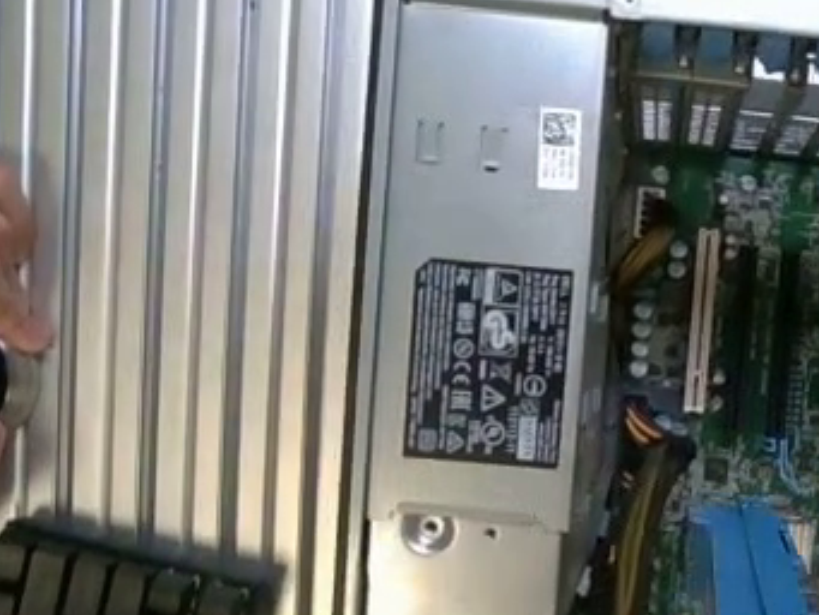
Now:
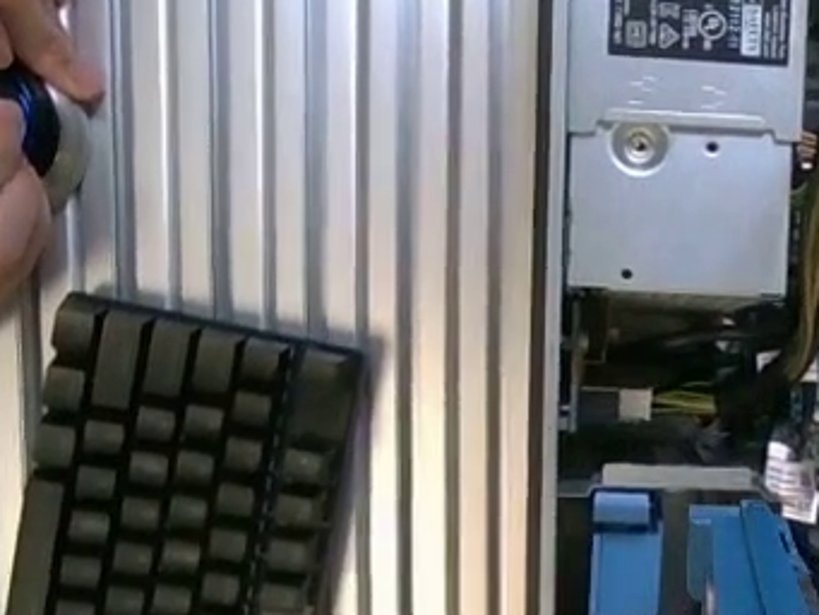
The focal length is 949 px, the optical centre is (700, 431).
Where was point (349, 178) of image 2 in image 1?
[261, 423]
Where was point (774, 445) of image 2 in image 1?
out of view
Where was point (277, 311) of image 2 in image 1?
[193, 537]
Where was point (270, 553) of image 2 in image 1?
out of view
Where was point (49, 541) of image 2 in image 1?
out of view
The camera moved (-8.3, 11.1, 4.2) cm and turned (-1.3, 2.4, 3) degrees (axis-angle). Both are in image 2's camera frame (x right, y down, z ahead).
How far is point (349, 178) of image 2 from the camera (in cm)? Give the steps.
Same point in image 1: (261, 423)
Lens distortion: small
Without the rotation = (261, 423) rotated by (1.3, -2.4, -3) degrees = (211, 426)
Disparity in y = 426 − 178 = 248 px
Pixels from centre = 426 − 431 = -5 px
Depth = (focal length × move down − pixels from centre × move ahead) / disparity = (949 × 11.1 − (-5) × 4.2) / 248 = (10533.9 − (-21)) / 248 = 10554.9 / 248 = 42.6 cm
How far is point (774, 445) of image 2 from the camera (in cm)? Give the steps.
Same point in image 1: out of view, so can't triangulate
Depth by eye ≈ 36.9 cm
